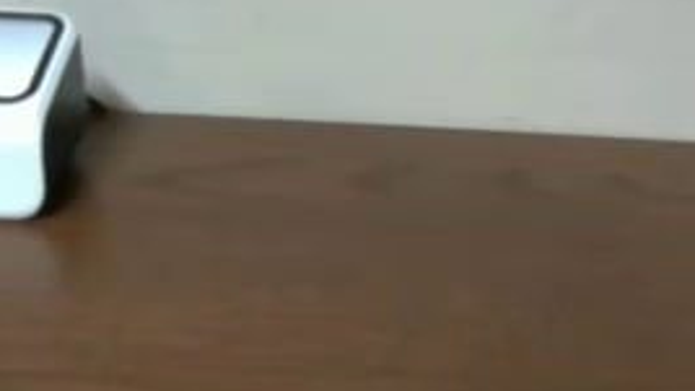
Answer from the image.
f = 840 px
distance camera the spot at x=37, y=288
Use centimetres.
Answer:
41.8 cm or so.
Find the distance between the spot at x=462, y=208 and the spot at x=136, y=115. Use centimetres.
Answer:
It's about 25.4 cm.
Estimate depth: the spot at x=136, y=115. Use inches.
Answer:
24.1 in.
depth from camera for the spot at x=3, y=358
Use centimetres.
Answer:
Approximately 37.0 cm.
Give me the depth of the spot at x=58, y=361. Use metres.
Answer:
About 0.370 m from the camera.
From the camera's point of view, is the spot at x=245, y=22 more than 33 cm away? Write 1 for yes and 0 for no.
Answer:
1
